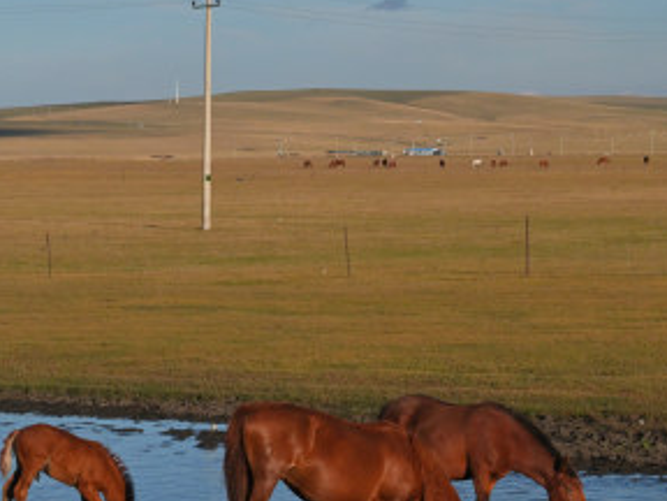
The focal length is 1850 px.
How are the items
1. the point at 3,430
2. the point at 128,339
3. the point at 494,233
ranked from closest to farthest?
the point at 3,430 → the point at 128,339 → the point at 494,233

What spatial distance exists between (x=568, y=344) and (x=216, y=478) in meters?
11.7

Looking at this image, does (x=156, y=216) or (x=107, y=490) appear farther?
(x=156, y=216)

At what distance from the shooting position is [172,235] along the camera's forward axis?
64.8 metres

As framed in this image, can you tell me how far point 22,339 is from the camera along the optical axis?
113ft

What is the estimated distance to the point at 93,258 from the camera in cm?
5560

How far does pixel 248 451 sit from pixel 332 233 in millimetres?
50238

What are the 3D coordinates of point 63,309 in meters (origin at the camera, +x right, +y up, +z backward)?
(-5.73, -1.27, -39.99)

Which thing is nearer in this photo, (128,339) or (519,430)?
(519,430)

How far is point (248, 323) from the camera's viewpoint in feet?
120

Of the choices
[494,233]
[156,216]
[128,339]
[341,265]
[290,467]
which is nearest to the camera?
[290,467]

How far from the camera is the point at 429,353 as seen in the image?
30.9 m

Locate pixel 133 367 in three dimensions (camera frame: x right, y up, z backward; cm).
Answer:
(-324, -190, -3034)

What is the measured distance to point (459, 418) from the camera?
17308 mm

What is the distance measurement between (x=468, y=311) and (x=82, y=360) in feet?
31.0

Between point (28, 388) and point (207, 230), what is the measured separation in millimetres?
37813

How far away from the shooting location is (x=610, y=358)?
2990 cm

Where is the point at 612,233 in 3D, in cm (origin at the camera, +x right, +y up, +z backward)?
(969, 61, -6378)

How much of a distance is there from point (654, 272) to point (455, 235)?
16.8 meters

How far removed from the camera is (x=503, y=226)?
67687mm

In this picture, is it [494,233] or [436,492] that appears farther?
[494,233]

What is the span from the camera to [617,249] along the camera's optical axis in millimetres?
56288

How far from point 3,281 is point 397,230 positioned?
21.7 meters
